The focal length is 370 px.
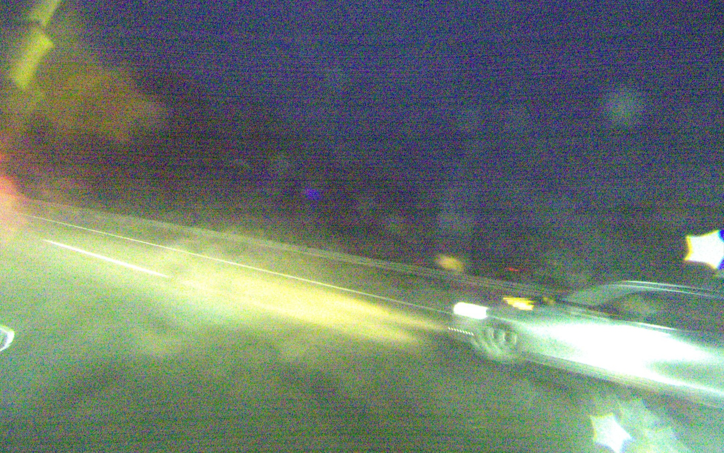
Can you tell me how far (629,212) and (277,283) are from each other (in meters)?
9.36

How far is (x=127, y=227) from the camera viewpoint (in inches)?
954

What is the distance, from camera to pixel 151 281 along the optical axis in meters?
7.96

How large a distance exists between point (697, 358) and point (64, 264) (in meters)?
11.7

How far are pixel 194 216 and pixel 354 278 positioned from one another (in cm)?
2193

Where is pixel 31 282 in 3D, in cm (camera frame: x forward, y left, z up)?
(652, 583, -78)

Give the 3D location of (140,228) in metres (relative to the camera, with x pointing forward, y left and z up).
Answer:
(23.49, 14.09, 0.50)

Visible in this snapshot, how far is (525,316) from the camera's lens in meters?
5.11

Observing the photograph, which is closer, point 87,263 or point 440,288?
point 87,263

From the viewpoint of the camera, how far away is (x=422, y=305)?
964 cm

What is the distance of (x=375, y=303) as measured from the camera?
9344mm

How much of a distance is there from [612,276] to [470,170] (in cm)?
875

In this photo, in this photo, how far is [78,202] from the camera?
144 ft

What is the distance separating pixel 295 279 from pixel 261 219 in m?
19.0

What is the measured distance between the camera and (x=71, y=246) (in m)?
12.0

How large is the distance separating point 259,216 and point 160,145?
25.7 m

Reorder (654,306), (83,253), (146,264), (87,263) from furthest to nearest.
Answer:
1. (83,253)
2. (146,264)
3. (87,263)
4. (654,306)

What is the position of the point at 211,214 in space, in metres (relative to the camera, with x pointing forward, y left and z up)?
(32.48, 13.28, 1.86)

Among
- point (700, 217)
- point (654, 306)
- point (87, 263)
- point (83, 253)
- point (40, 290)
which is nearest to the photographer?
point (654, 306)

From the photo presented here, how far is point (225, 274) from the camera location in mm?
10576

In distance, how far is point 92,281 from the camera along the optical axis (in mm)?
7228

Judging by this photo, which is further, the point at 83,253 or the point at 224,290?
the point at 83,253

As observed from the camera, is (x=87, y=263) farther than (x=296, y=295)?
Yes
